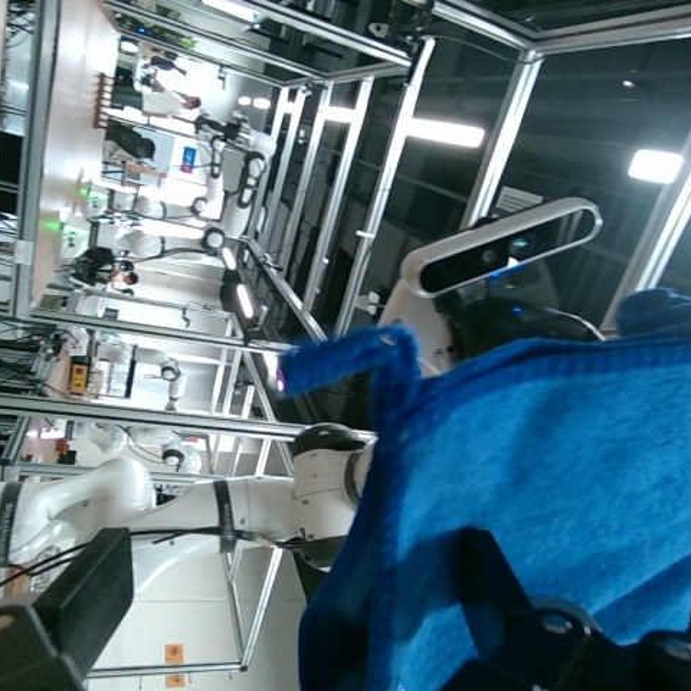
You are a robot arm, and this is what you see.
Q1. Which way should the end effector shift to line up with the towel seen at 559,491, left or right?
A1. right

